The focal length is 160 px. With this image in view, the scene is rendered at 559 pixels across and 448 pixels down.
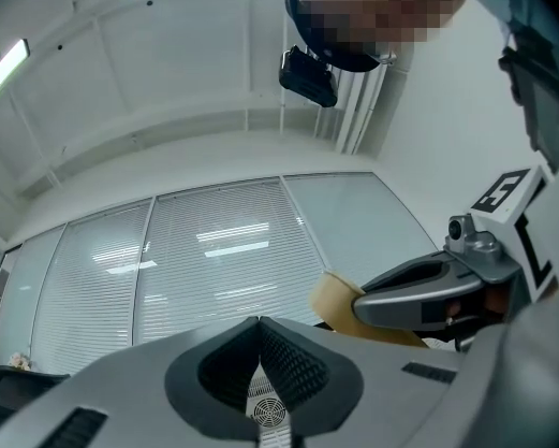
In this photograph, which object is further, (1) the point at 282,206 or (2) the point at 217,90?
(2) the point at 217,90

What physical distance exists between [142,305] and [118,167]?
187.1 cm

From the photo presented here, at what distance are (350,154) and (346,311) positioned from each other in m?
2.039

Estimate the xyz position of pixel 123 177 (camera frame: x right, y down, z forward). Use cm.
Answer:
(-163.2, -53.6, 125.6)

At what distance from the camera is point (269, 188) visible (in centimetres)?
128.0

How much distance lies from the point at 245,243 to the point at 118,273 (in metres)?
0.837

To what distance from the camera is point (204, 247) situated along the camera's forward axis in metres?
0.887

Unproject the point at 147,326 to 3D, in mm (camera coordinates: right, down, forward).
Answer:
(-644, 505, 557)

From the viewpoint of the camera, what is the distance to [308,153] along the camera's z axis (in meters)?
1.695

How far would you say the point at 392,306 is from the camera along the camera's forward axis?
0.315 feet

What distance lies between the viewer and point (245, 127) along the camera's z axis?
192.2cm

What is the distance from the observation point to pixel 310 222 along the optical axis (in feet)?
3.558

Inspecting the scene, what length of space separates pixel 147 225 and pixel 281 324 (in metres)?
1.253

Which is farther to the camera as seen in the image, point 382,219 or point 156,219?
point 382,219

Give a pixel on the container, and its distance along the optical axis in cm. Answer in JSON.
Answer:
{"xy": [340, 298], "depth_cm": 13.9}

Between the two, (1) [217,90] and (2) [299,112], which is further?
(2) [299,112]

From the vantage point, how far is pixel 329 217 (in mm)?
1134

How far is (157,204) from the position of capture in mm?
1069
